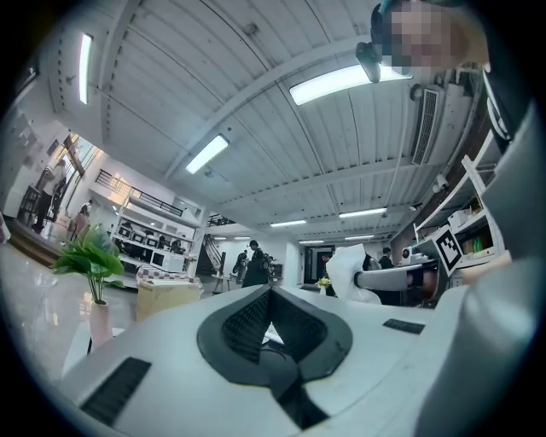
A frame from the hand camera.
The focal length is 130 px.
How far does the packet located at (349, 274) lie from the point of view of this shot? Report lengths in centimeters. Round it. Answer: About 17 cm
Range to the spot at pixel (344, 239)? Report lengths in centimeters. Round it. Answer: About 479 cm
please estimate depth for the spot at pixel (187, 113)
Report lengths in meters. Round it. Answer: About 1.38 m
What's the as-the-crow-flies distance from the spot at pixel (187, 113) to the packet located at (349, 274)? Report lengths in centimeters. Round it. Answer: About 246 cm
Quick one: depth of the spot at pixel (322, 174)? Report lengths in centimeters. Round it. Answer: About 242 cm
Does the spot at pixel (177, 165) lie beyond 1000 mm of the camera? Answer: Yes
